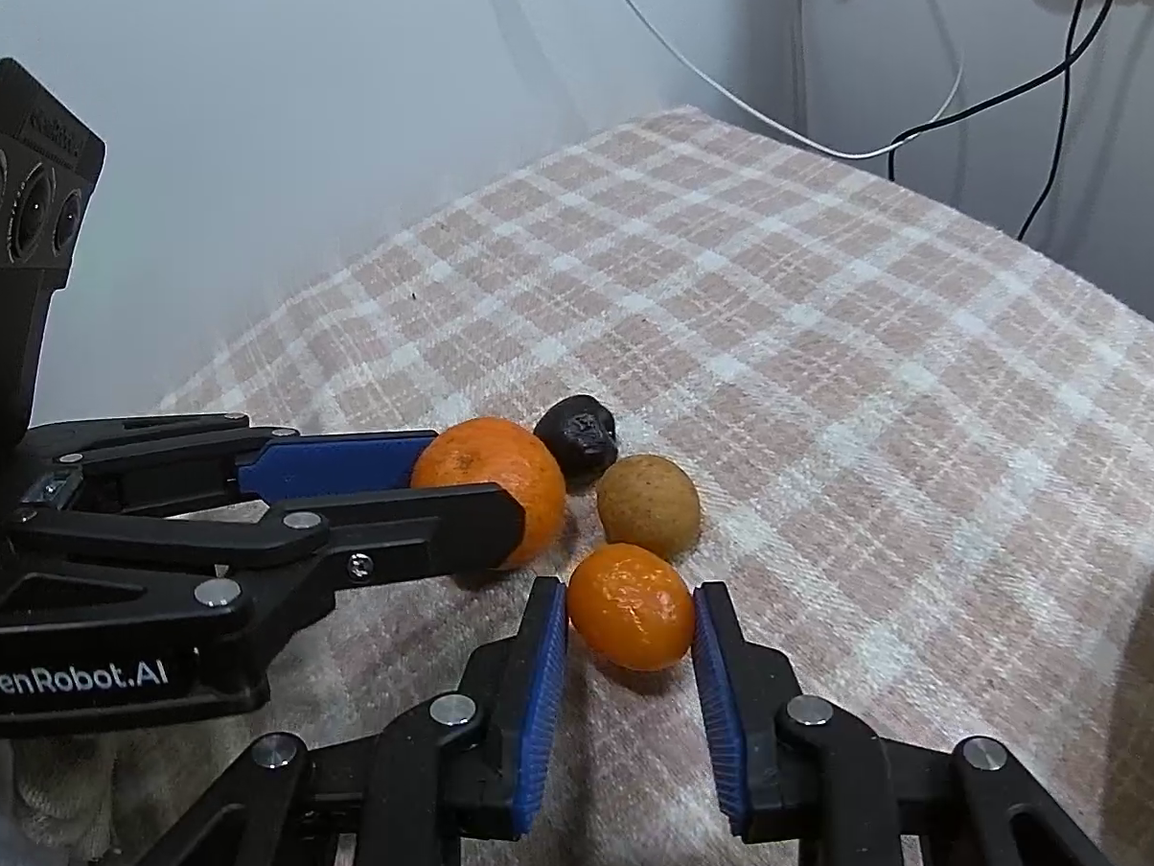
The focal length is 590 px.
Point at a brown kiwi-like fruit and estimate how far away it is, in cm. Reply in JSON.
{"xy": [647, 498], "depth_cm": 14.4}
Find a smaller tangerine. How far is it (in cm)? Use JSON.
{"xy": [631, 606], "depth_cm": 11.2}
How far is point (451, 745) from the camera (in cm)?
7.1
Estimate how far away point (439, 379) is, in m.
0.211
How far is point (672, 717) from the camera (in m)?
0.124
